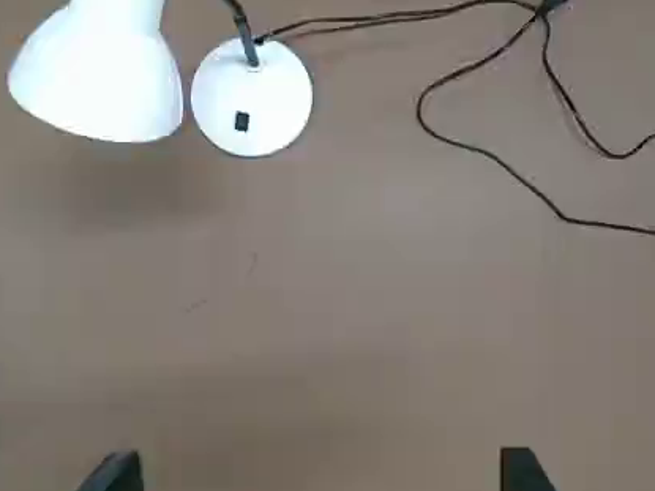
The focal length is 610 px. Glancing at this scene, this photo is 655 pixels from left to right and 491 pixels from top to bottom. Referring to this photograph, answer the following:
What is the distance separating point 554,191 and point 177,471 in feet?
1.756

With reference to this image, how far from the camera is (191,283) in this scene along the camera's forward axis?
2.325 ft

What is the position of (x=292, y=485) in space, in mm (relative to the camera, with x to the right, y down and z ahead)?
(-39, 271, 693)

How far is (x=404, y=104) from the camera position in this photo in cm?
70.3

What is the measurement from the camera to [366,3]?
0.709 m

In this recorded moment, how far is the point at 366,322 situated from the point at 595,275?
0.879ft

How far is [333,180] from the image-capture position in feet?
2.310

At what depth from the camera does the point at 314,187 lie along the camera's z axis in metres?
0.705

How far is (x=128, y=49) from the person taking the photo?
1.320 ft

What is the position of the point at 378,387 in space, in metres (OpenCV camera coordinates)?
(0.058, 0.161, 0.693)

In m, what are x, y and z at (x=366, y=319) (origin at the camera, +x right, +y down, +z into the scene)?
(0.045, 0.084, 0.696)

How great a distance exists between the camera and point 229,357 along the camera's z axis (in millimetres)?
703

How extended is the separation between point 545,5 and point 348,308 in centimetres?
42.0

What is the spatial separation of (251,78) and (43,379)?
1.366 ft

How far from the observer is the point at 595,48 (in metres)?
0.693

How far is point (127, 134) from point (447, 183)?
1.288 ft

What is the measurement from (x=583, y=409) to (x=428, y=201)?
295 mm

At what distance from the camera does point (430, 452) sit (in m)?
0.686
